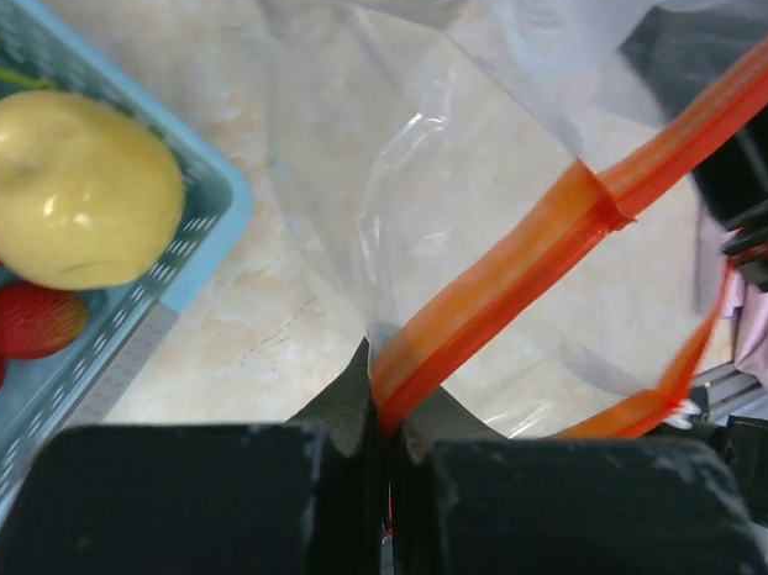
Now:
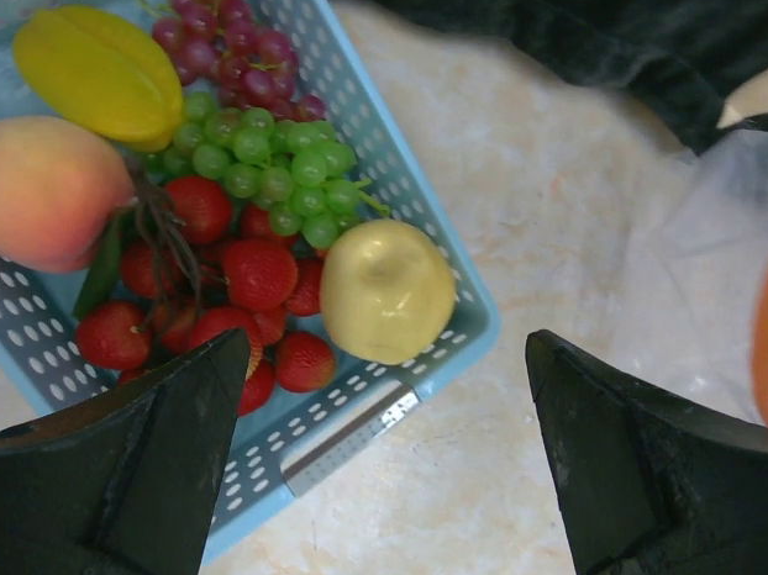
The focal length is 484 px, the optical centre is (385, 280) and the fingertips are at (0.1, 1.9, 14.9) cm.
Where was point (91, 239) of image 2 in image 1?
out of view
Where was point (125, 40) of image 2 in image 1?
out of view
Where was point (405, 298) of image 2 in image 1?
[76, 193]
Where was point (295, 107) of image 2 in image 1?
out of view
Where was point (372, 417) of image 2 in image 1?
[118, 353]
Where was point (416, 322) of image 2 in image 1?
[110, 220]
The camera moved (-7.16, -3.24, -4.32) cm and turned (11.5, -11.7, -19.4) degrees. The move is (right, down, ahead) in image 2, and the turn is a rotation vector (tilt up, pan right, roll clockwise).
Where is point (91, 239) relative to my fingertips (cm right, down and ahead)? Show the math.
In image 1: out of view, so can't triangulate
Estimated depth ≈ 22.6 cm
Right of the camera ≈ -13.9 cm
Down from the camera ≈ -1.9 cm
Offset = (right, down, depth) - fingertips = (-13.9, -1.9, 22.6) - (0.1, 1.9, 14.9) = (-14.0, -3.8, 7.7) cm
Between the fingers? no
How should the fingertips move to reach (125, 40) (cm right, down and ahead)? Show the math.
In image 1: out of view, so can't triangulate
Estimated depth ≈ 24.5 cm
Right of the camera ≈ -13.4 cm
Down from the camera ≈ -12.4 cm
Offset = (right, down, depth) - fingertips = (-13.4, -12.4, 24.5) - (0.1, 1.9, 14.9) = (-13.5, -14.3, 9.6) cm
Between the fingers? no
